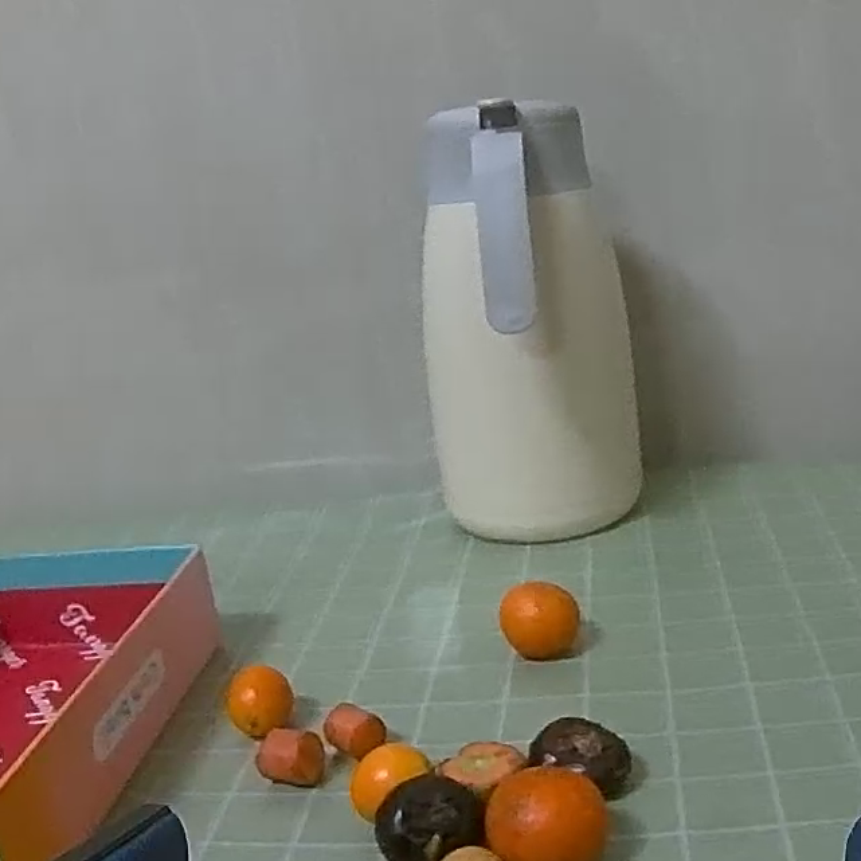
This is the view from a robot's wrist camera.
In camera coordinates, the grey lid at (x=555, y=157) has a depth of 546 millimeters.
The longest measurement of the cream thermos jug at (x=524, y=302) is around 262 millimeters.
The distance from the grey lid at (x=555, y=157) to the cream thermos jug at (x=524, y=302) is 102 millimeters.
